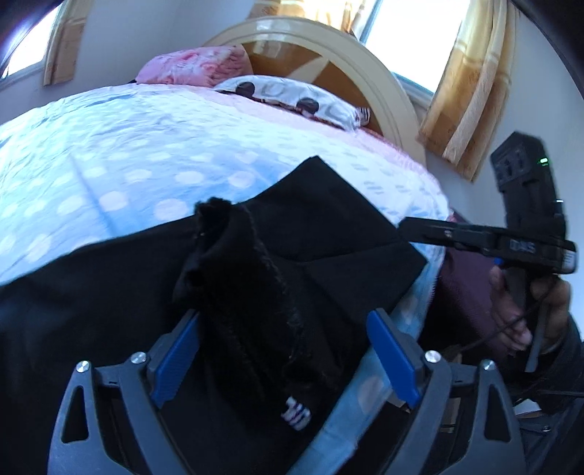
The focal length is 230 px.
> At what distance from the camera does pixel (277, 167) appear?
266 mm.
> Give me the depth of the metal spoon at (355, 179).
I can't see the metal spoon here.
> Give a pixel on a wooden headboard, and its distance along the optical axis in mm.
(329, 66), 811 mm
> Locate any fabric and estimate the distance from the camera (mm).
(226, 252), 106 mm
